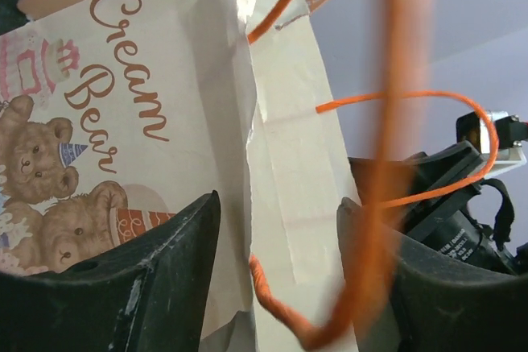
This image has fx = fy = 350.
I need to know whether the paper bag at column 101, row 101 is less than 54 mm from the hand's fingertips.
no
